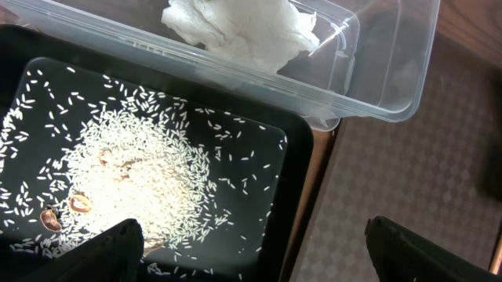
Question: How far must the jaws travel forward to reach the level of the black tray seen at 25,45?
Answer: Approximately 14.6 centimetres

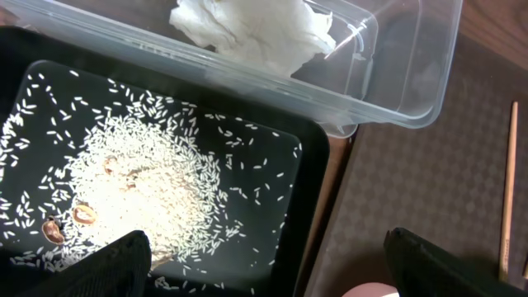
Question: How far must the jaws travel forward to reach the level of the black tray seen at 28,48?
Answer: Approximately 14.7 centimetres

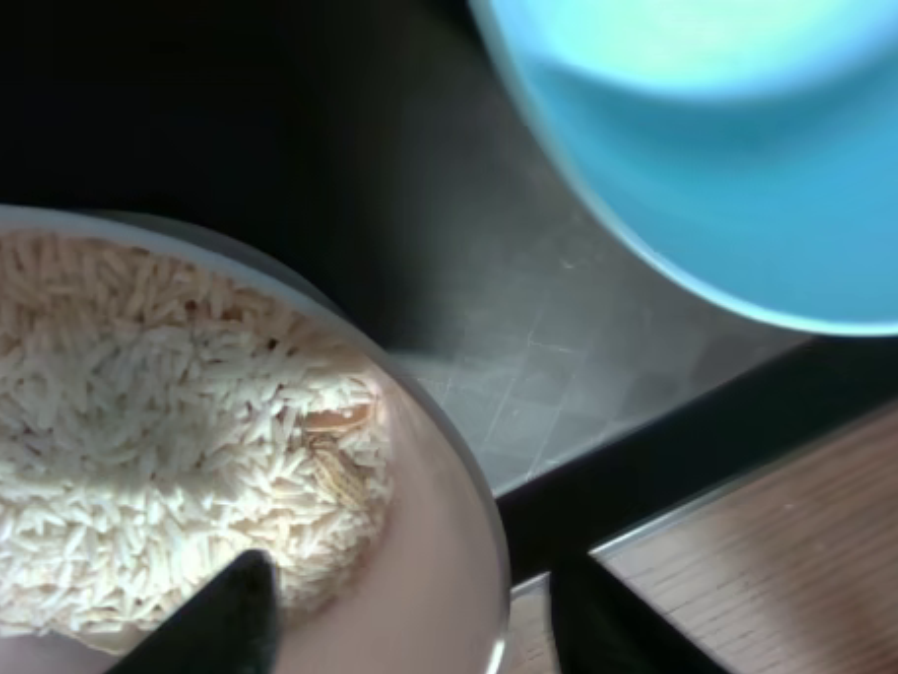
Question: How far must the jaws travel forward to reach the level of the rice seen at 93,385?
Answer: Approximately 2.2 centimetres

